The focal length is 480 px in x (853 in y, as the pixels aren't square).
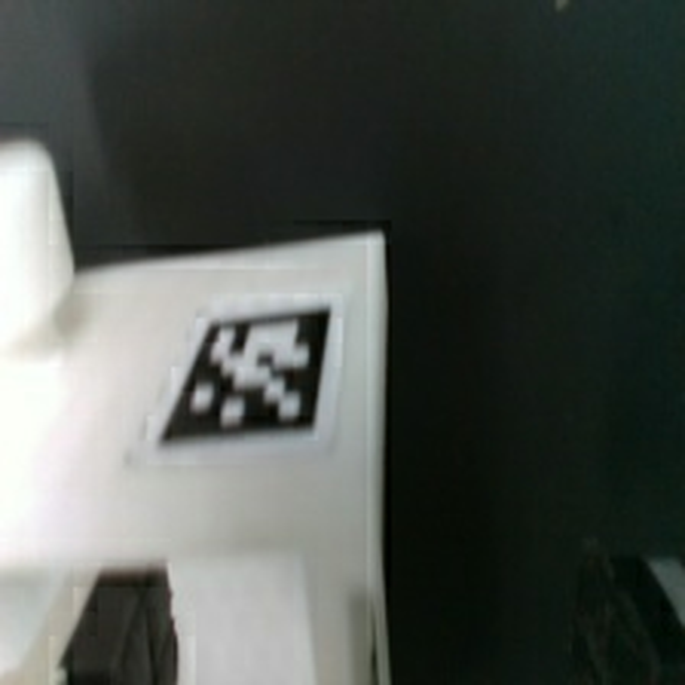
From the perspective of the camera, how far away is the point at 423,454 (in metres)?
0.100

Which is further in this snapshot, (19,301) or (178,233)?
(178,233)

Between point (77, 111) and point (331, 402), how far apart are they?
6.1 centimetres

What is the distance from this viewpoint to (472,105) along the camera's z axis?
0.082 metres

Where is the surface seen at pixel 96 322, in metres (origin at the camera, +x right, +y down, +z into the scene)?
(-0.044, -0.001, 0.084)

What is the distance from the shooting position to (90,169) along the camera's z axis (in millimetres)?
92

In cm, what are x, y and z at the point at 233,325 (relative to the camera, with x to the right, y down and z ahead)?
(-1.8, -0.1, 7.7)

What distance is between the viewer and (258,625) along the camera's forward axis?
0.112m

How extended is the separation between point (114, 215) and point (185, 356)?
0.032m

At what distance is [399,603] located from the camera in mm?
111

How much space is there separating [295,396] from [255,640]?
63 millimetres

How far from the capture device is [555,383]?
9.4 centimetres

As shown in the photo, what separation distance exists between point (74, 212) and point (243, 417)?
5.4 cm

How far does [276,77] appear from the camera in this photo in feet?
0.277

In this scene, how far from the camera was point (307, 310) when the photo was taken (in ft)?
0.253

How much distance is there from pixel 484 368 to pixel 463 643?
0.041 metres

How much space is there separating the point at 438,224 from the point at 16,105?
7.9cm

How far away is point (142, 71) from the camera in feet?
0.283

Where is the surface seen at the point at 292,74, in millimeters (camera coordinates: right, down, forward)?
(-10, -26, 84)

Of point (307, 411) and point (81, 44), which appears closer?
point (307, 411)
